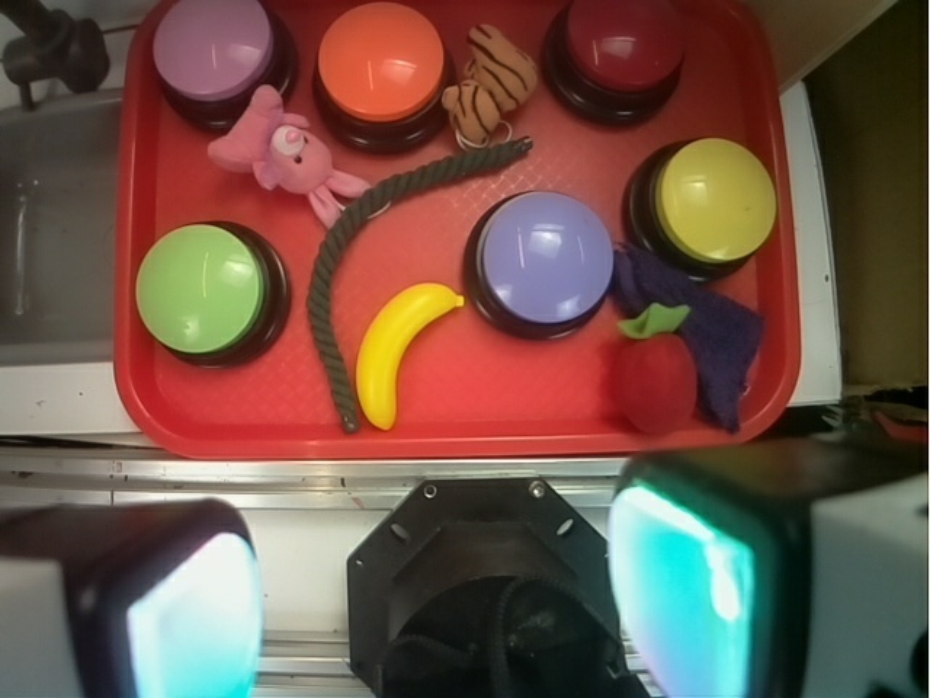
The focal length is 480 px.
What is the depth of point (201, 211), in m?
0.288
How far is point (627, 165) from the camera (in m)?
0.298
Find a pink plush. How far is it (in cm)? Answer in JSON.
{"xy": [285, 146], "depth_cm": 25.9}
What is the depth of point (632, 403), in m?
0.263
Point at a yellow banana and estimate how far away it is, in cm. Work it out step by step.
Location: (391, 351)
Edge pixels: (361, 409), (434, 284)
Size in pixels = sqrt((434 - 361)**2 + (409 - 284)**2) = 145 px
True size ~ 8.2 cm
Depth = focal length * true size / size in pixels = 480 * 8.2 / 145 = 27.1 cm
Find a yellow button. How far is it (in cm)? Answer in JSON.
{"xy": [715, 202], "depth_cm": 26.8}
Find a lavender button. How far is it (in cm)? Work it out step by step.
Location: (544, 258)
Edge pixels: (544, 191), (544, 335)
Size in pixels = 335 - 191 = 144 px
True size ~ 7.9 cm
Depth = focal length * true size / size in pixels = 480 * 7.9 / 144 = 26.3 cm
